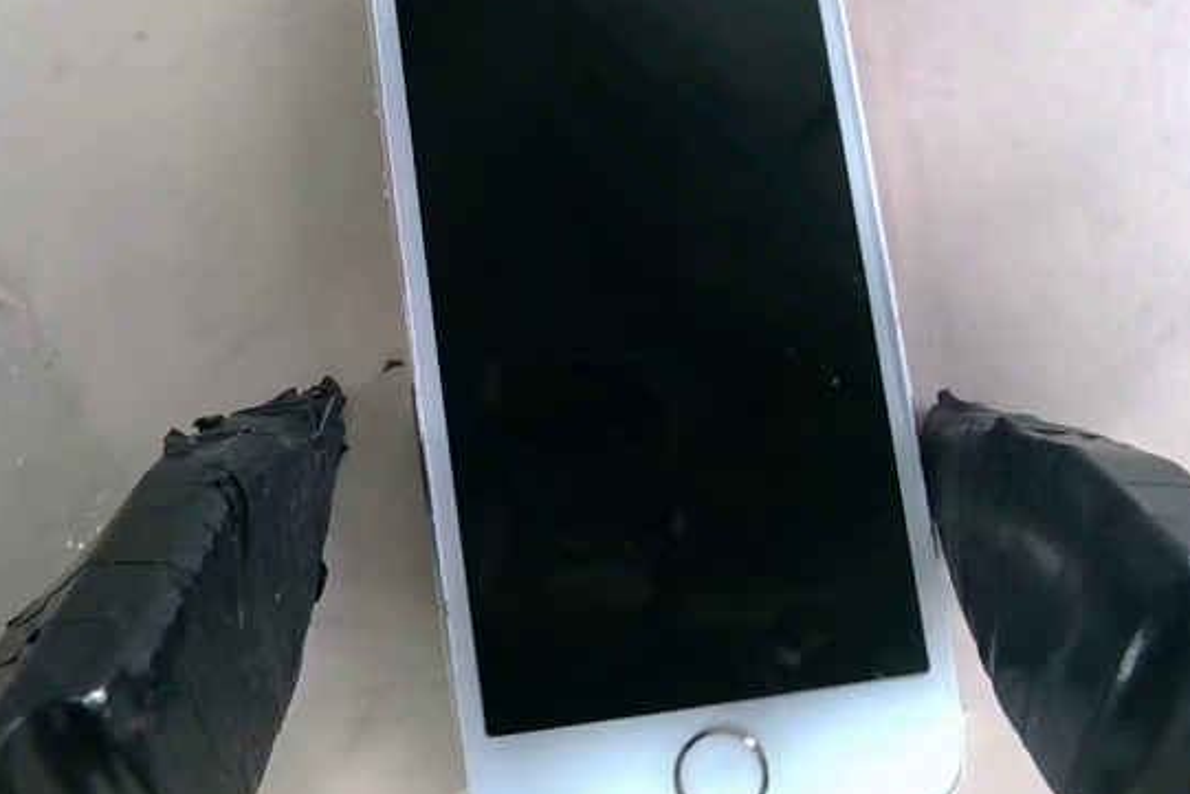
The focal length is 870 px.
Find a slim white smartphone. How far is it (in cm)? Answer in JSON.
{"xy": [689, 572], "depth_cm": 9.1}
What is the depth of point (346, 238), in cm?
10.7
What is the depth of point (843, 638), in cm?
9.1
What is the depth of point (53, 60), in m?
0.11
